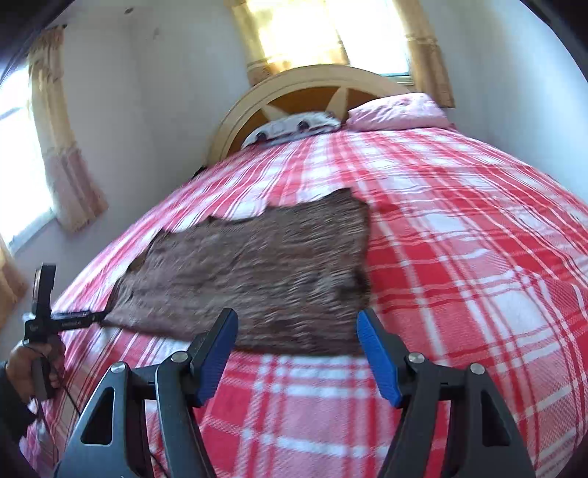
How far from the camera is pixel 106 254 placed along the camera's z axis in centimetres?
56.8

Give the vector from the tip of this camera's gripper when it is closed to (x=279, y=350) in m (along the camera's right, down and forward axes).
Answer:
(-0.014, 0.040, 0.034)

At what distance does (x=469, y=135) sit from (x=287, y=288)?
2.148 metres

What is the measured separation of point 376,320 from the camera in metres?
0.096

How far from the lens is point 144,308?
26.5 centimetres

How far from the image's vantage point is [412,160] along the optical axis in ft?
1.664

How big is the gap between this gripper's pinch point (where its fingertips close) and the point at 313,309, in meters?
0.057

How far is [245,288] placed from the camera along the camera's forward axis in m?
0.246

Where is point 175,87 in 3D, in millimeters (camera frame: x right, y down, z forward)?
(-1137, -1562, 1478)

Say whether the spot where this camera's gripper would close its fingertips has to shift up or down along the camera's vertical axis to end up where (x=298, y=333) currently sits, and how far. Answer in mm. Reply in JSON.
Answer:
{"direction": "down", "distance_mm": 26}

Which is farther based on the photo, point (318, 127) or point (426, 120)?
point (318, 127)

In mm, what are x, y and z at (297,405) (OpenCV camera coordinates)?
(1, 101, 125)

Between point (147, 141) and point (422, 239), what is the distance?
2378mm

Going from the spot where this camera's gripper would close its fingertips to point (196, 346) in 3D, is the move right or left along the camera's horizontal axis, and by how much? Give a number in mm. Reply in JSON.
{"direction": "left", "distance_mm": 42}

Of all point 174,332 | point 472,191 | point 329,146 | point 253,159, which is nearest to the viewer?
point 174,332

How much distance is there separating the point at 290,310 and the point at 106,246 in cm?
173.6

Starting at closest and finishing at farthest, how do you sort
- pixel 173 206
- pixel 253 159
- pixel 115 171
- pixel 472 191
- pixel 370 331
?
pixel 370 331 → pixel 472 191 → pixel 173 206 → pixel 253 159 → pixel 115 171

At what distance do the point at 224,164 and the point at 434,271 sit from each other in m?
1.364

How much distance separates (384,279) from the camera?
20.1 cm

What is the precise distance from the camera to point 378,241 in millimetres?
257

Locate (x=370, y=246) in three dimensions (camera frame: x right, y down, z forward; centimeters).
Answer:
(8.6, -0.7, 25.2)

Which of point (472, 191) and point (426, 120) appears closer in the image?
point (472, 191)

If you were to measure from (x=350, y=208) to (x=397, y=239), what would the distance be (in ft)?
0.282

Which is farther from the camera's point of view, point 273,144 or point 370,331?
point 273,144

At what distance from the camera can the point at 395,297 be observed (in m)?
0.177

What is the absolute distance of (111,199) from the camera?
1288 millimetres

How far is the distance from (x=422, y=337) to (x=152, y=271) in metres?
0.399
